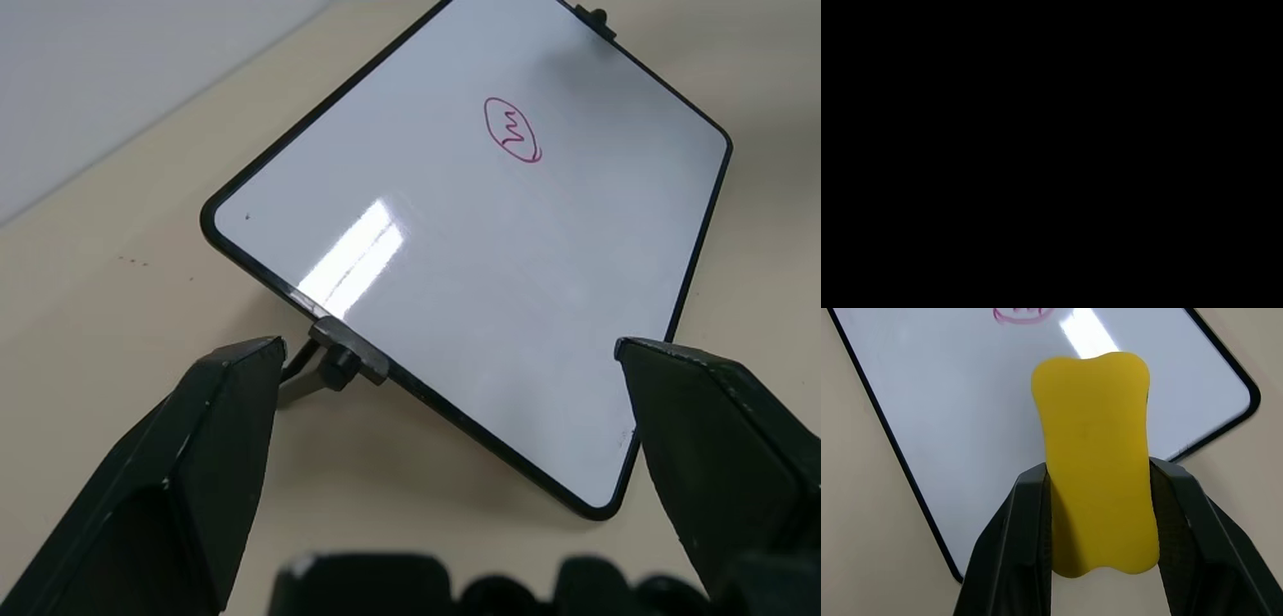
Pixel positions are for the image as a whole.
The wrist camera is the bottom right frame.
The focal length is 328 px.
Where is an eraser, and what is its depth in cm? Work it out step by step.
Location: (1093, 462)
Edge pixels: (1089, 359), (1102, 567)
Size in pixels = √((1102 − 1089)² + (567 − 359)²) = 208 px
Actual size ≈ 5.9 cm
Depth = focal length × actual size / size in pixels = 328 × 5.9 / 208 = 9.3 cm
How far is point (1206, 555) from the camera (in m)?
0.062
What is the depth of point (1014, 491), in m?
0.078
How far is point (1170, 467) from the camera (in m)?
0.089
